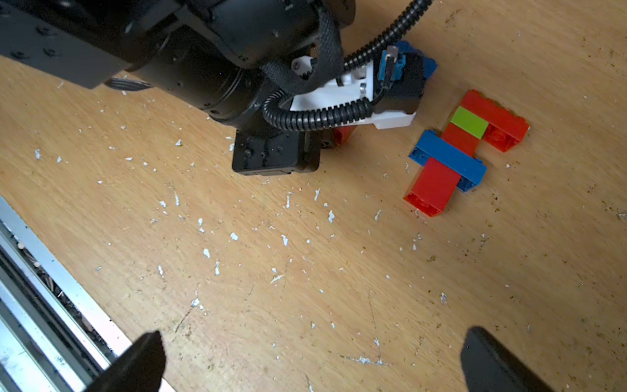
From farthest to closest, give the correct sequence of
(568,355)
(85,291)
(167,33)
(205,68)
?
(85,291) → (568,355) → (205,68) → (167,33)

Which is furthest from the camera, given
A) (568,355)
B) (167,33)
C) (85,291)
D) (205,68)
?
(85,291)

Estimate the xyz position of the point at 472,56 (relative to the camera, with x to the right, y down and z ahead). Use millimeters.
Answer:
(175, -144, 356)

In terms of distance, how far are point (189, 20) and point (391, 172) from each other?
24.3 centimetres

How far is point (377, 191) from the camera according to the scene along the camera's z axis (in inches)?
13.00

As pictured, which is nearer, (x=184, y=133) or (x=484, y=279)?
(x=484, y=279)

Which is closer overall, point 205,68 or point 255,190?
point 205,68

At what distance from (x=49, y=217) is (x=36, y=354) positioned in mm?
116

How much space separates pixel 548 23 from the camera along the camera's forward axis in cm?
36.2

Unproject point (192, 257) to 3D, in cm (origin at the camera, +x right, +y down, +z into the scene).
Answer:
(-11.7, 5.3, 32.2)

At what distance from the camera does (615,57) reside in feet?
1.159

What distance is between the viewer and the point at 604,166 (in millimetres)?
332

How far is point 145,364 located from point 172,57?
0.127 meters

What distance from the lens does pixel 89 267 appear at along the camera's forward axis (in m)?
0.321

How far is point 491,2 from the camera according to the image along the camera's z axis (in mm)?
369

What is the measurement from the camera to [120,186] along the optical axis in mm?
335

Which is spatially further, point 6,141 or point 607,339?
point 6,141

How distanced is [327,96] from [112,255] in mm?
258

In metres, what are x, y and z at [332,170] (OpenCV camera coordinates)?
(0.020, -0.025, 0.334)

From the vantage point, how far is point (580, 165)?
0.332m

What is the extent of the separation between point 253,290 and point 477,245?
21.2 cm

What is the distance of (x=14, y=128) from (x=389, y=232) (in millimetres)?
415

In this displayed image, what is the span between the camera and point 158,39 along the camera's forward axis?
0.145m
